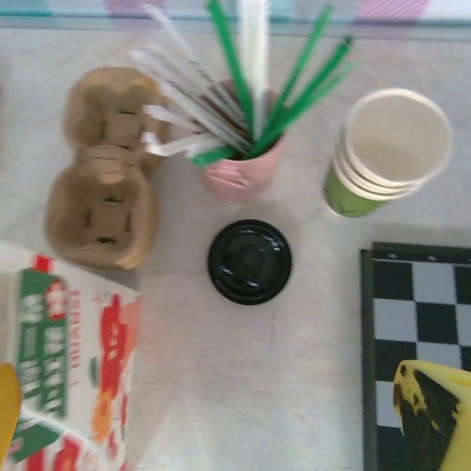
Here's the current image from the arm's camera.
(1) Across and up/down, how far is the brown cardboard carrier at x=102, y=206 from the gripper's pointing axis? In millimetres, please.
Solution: left: 112 millimetres and down: 87 millimetres
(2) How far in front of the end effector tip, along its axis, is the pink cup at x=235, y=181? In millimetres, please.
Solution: 313 millimetres
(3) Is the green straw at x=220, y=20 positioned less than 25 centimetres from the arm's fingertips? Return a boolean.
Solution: false
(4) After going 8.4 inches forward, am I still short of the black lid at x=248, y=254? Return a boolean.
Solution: true
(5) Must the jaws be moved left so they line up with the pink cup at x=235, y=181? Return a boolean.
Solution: false
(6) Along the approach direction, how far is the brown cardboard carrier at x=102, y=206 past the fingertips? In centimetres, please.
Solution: 33.3 centimetres
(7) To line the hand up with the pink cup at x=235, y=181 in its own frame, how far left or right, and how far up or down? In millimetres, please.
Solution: right: 34 millimetres and down: 51 millimetres
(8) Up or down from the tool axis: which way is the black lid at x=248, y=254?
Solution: down
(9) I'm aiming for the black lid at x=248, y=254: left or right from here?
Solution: right
